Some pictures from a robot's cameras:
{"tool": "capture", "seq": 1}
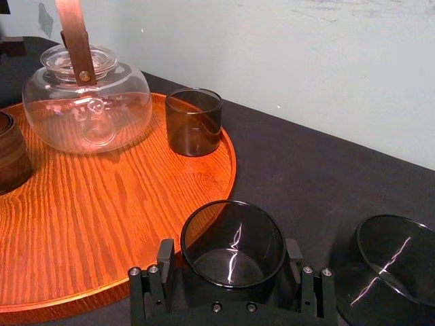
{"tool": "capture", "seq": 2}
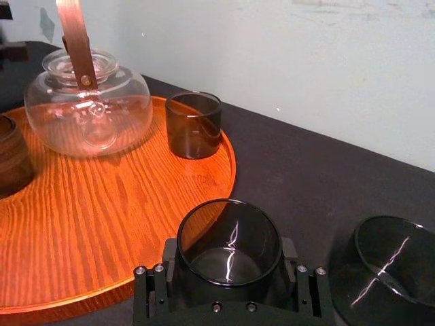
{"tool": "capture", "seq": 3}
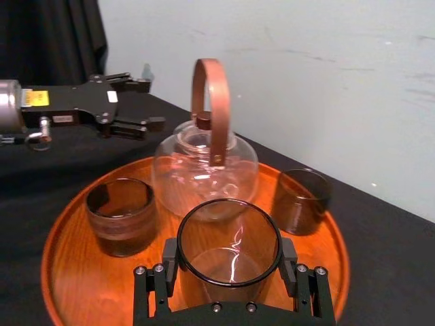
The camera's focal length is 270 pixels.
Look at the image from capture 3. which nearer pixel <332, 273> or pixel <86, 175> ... Pixel <332, 273>.
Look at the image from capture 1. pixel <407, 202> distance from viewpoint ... 28.0 centimetres.
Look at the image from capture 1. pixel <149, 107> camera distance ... 33.5 centimetres.
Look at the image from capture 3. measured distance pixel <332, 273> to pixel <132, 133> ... 27.3 centimetres.
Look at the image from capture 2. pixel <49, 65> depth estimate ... 29.1 centimetres.
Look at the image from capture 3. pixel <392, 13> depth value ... 33.3 centimetres.
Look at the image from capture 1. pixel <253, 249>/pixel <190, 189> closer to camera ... Pixel <253, 249>.
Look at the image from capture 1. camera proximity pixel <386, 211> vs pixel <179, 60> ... Pixel <386, 211>.
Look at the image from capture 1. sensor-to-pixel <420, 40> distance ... 28.9 centimetres.
